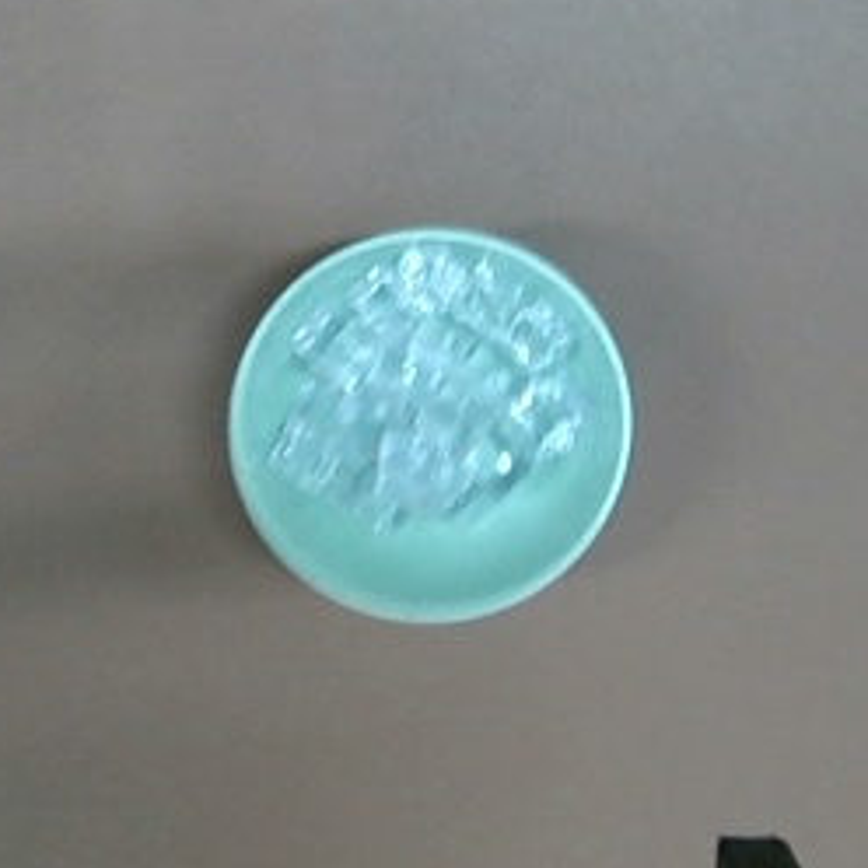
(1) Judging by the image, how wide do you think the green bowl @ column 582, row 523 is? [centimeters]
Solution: Approximately 13.5cm
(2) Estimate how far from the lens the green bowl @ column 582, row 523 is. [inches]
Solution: Approximately 18.3in
